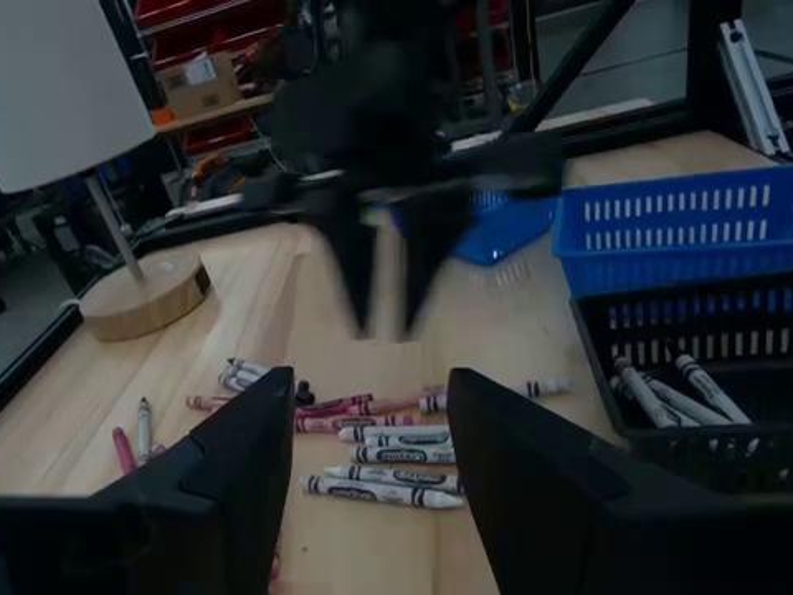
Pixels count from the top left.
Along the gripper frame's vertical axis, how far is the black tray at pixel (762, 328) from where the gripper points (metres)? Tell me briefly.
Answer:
Move the gripper 0.056 meters down.
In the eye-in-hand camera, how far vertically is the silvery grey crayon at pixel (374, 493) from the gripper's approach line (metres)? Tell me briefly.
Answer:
Around 0.138 meters down, I think.
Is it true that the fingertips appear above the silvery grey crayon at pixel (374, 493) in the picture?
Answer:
Yes.
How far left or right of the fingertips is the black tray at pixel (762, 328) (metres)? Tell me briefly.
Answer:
0.226 meters right to line up with the black tray.
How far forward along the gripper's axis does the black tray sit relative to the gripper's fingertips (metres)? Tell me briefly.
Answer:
0.170 meters from the fingertips.
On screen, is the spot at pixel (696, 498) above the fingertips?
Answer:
No.
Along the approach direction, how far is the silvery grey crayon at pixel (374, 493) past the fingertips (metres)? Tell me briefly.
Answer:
Something like 0.138 meters.
